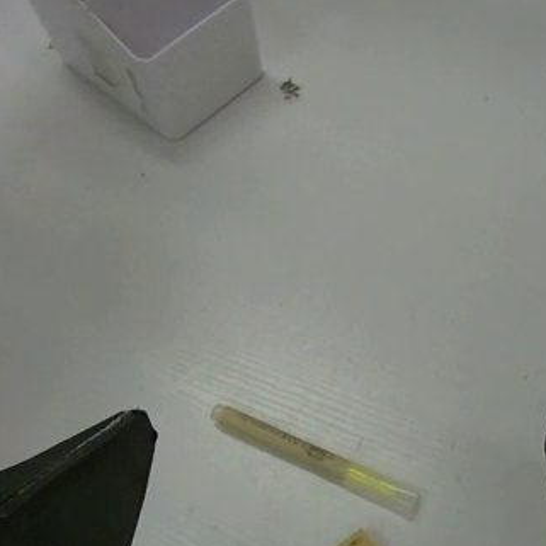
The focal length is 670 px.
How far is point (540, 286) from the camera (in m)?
0.39
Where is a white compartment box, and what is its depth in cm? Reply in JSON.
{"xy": [143, 9], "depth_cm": 43.3}
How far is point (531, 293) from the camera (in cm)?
38.8
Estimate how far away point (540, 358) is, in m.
0.37
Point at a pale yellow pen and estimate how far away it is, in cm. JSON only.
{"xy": [390, 494], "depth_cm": 33.8}
